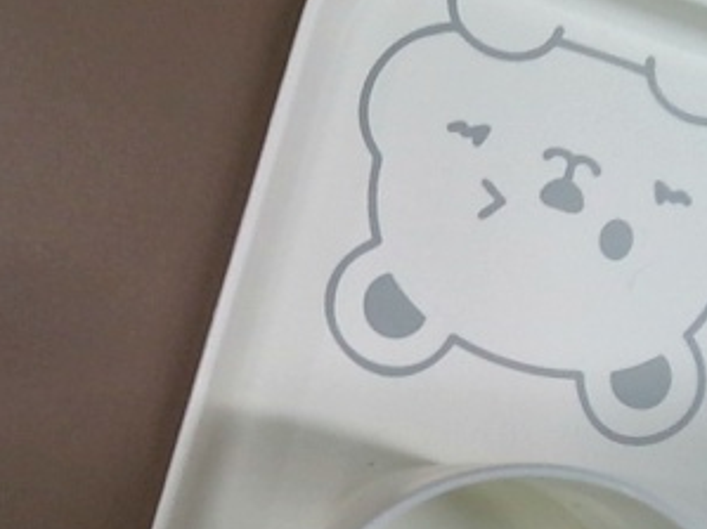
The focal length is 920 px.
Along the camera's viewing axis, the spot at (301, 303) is 0.210 metres out.
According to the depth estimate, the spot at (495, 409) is 0.214 metres from the camera.
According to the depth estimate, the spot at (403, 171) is 0.215 metres from the camera.
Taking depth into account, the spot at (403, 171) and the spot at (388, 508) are 0.085 metres apart.
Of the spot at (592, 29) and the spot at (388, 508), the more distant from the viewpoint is the spot at (592, 29).
